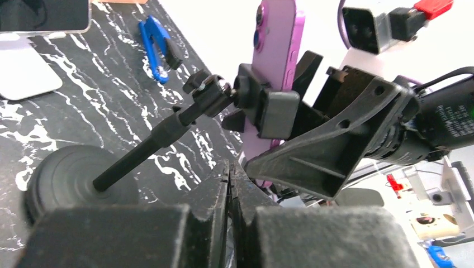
Suppose the picture is shown in a mirror. Does the phone at (28, 16) then appear on the left?
no
If the next step is backing off from the phone at (28, 16), which way, right or left in the camera image, should the gripper head?
right
After the wrist spins the camera 360 degrees about its viewing axis, where does the white stand at (30, 79) appear, right or left?
left
